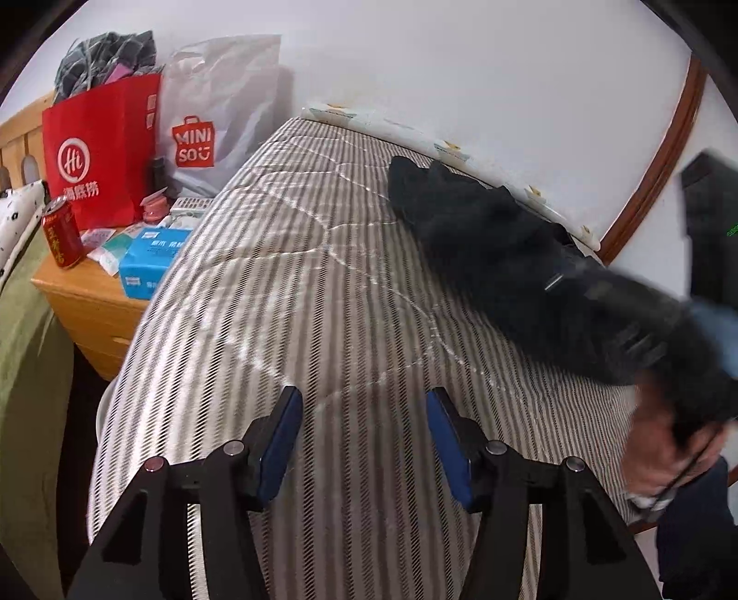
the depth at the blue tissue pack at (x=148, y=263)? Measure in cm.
It's 26.6 centimeters away.
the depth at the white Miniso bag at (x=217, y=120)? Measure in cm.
It's 33.2 centimeters away.
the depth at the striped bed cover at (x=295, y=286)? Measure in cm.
It's 17.7 centimeters away.
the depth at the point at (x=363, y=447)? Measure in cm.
It's 12.5 centimeters away.
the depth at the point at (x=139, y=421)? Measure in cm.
It's 9.3 centimeters away.
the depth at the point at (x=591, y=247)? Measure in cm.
It's 63.6 centimeters away.
